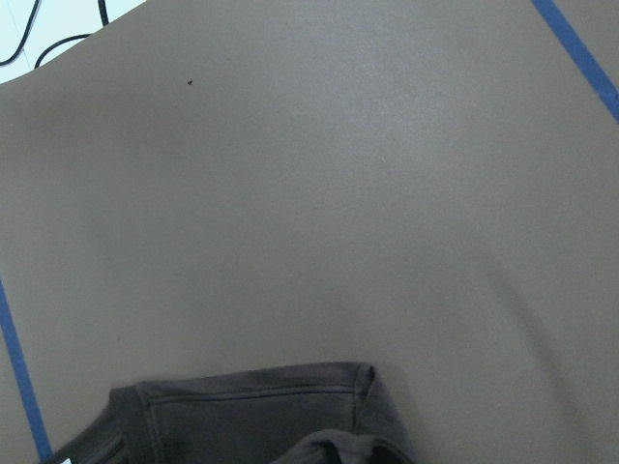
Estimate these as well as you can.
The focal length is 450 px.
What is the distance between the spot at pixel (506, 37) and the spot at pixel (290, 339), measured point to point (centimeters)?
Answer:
22.1 cm
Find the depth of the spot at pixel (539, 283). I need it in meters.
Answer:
0.240 m
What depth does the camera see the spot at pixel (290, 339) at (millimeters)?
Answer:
263 mm
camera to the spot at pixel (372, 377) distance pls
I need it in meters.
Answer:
0.250 m
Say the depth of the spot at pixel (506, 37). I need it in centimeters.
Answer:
26.6 cm
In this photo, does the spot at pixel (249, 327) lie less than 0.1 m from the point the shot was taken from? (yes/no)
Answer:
No
